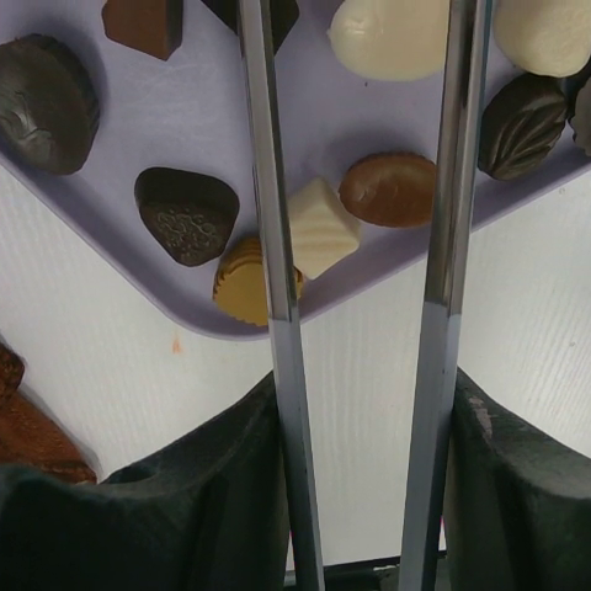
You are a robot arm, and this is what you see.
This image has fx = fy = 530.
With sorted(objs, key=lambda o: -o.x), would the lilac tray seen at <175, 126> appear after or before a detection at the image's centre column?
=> after
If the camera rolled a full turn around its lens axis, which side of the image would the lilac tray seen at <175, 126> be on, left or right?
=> left
